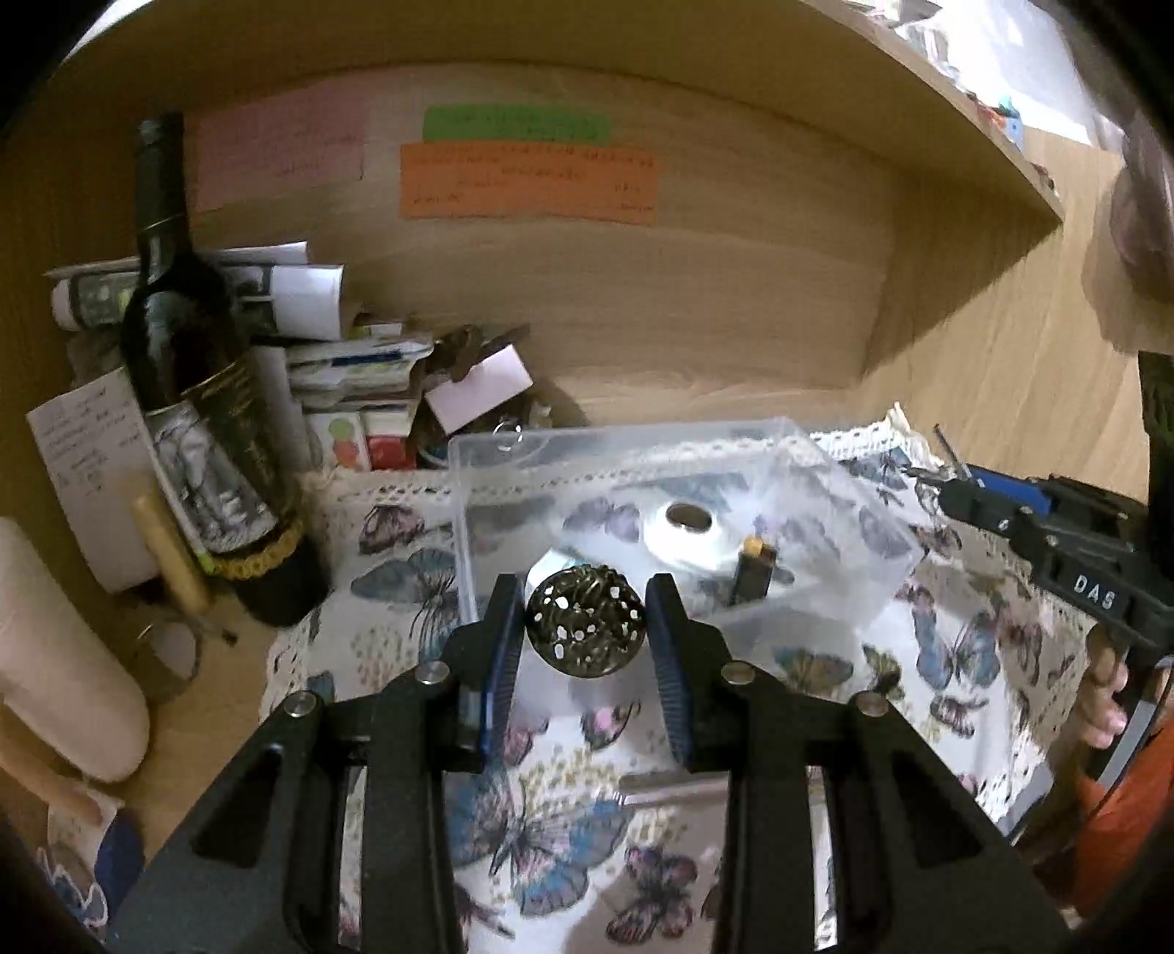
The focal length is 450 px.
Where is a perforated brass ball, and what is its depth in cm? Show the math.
Position in the image: (585, 621)
Opposite edges: (532, 646), (640, 597)
Apparent span = sqrt((640 - 532)**2 + (646 - 597)**2) = 119 px
Physical span ~ 3.1 cm
Distance = focal length * physical span / apparent span = 450 * 3.1 / 119 = 11.7 cm
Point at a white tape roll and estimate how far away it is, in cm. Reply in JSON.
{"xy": [687, 533], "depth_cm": 27.2}
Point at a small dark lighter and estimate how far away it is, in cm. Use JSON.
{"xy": [753, 573], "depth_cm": 25.5}
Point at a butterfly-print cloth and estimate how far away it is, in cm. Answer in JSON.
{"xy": [558, 823], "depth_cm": 15.8}
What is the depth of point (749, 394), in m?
0.469
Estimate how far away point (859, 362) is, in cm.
48.6
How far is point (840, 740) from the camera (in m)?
0.061
